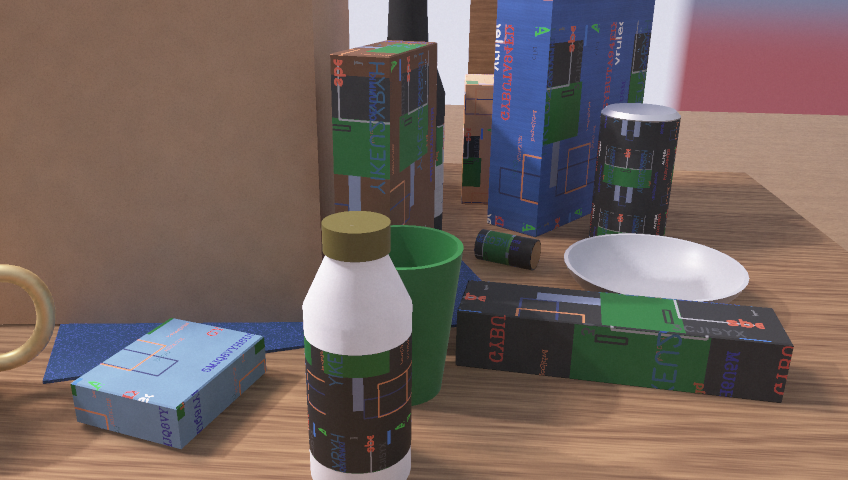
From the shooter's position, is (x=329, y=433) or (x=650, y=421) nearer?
(x=329, y=433)

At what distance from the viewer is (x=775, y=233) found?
27.27 inches

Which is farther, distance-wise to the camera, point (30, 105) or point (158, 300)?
point (158, 300)

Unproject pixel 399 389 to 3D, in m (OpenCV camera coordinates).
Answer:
(-0.011, 0.068, 0.328)

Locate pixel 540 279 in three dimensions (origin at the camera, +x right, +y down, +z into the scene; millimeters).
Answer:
(93, 32, 582)

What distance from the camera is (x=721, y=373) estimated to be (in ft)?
1.377

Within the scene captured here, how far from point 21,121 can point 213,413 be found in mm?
220

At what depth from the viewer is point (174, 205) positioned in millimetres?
469

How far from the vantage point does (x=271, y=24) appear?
43.2cm

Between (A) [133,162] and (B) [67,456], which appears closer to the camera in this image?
(B) [67,456]

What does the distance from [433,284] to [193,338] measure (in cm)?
15.2

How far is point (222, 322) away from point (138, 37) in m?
0.192

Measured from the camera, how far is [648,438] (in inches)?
15.20

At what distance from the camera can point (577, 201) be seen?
71.3 centimetres

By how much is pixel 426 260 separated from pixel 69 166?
23.3cm

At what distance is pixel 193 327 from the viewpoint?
17.28 inches

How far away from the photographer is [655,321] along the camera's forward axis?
1.411 ft
